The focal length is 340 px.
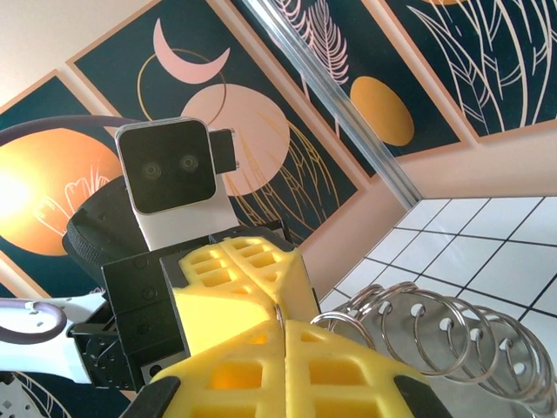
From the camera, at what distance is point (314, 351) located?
0.072m

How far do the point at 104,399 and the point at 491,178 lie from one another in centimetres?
89.0

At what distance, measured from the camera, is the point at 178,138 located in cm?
16.6

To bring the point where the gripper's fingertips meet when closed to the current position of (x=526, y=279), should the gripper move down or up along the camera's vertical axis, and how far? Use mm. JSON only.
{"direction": "down", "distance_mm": 51}

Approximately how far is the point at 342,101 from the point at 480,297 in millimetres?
530

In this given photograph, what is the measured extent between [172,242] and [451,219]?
0.617m

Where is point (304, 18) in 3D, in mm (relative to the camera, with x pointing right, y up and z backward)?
(55, 407, -718)

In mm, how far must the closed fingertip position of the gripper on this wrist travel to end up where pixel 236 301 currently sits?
22

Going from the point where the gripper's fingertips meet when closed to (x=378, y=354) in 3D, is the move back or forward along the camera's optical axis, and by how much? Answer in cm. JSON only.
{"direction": "back", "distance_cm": 2.2}

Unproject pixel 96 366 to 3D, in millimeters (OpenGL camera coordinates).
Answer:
(-137, -116, -257)

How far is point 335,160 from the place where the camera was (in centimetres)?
83.6

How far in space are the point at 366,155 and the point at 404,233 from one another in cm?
22.1

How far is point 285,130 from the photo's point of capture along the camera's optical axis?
0.807 meters

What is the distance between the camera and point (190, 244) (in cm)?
17.6

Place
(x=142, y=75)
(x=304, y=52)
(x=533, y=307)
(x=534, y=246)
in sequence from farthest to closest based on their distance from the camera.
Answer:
1. (x=304, y=52)
2. (x=142, y=75)
3. (x=534, y=246)
4. (x=533, y=307)

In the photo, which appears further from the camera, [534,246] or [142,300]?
[534,246]

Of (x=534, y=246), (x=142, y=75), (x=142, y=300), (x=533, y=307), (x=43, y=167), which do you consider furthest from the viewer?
(x=142, y=75)

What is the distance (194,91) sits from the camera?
75.6 centimetres

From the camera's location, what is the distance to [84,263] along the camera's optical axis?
0.806ft

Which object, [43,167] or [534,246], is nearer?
[534,246]

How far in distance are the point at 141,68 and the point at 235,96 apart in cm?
20.5

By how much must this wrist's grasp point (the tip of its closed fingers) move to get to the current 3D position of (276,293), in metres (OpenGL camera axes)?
(-0.003, 0.009, -0.014)

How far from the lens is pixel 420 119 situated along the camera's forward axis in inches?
26.24

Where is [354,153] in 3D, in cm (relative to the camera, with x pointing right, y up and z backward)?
(18.8, 14.5, -84.7)

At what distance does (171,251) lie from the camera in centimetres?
17.2

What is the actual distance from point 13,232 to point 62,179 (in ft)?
0.451

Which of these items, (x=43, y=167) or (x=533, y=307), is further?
(x=43, y=167)
